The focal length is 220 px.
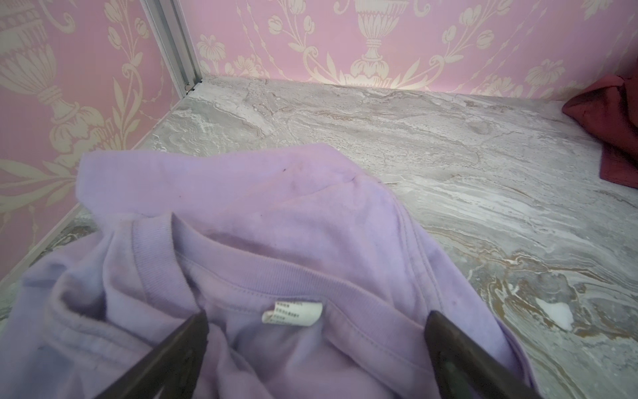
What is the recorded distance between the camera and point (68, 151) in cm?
24.5

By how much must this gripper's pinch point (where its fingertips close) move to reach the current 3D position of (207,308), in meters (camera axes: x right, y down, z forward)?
(-0.056, 0.003, 0.022)

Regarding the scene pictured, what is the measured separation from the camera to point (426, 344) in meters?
0.095

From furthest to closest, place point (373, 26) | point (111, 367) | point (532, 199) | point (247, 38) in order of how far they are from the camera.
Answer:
1. point (247, 38)
2. point (373, 26)
3. point (532, 199)
4. point (111, 367)

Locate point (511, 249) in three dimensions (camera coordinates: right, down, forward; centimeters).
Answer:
(16.1, 4.1, 18.4)

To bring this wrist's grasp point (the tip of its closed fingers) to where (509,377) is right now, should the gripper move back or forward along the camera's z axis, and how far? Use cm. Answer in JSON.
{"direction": "back", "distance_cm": 3.4}

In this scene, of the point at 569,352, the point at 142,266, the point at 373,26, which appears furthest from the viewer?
the point at 373,26

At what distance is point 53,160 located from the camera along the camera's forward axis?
23.3cm

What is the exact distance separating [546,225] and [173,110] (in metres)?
0.437

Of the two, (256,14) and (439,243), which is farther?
(256,14)

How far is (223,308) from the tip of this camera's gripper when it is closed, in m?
0.051

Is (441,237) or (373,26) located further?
(373,26)

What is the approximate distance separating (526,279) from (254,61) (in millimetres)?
451

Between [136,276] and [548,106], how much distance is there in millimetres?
527

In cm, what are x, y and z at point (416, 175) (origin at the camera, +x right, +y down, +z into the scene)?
(10.6, -2.0, 23.7)

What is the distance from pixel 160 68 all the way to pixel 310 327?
1.439 feet

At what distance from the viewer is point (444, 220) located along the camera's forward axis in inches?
7.88

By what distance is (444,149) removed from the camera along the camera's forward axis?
0.874ft

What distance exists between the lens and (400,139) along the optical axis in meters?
0.277

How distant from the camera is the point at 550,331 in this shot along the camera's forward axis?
0.146 meters

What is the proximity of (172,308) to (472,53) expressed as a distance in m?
0.477

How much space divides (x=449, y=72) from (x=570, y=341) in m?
0.368

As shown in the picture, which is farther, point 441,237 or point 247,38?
point 247,38

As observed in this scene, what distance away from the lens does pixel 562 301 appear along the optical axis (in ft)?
0.520

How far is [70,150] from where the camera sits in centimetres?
24.7

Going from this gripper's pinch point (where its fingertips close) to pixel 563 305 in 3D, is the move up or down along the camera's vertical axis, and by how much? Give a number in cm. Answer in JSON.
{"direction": "down", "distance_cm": 2.1}

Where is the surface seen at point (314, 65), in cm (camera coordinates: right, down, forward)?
(-0.4, -21.2, 39.0)
